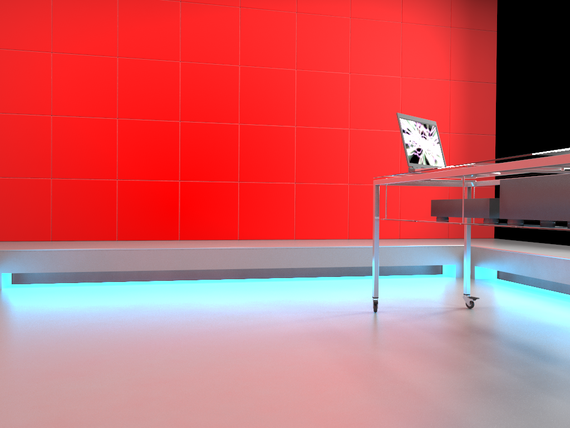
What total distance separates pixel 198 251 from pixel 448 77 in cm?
293

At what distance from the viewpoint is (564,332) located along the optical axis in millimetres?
2130

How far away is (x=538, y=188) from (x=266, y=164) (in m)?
2.90

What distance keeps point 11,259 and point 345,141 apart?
280 centimetres

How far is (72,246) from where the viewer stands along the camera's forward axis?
3487 millimetres

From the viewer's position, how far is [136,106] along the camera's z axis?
4.07 metres

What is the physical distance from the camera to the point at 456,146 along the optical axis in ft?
15.4

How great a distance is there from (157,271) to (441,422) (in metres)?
2.66

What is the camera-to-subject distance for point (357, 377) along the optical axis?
1548 millimetres

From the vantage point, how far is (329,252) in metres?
3.60

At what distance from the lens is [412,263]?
147 inches

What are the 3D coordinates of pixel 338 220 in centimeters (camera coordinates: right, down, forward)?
(48, 6, 445)

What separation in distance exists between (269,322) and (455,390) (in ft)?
3.31

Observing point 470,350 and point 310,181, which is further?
point 310,181

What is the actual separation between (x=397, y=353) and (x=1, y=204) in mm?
3378

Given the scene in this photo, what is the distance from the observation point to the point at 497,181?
2389mm

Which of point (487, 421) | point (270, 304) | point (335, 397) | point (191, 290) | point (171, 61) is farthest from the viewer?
point (171, 61)

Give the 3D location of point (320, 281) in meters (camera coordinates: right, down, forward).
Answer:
(0.26, 0.49, 3.57)

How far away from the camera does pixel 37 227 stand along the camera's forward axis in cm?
392

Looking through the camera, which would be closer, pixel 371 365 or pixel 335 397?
pixel 335 397

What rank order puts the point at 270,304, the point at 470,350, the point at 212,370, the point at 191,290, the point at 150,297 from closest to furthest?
the point at 212,370, the point at 470,350, the point at 270,304, the point at 150,297, the point at 191,290

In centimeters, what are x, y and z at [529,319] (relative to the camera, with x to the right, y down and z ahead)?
(119, 51, 240)

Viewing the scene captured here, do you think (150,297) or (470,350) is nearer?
(470,350)
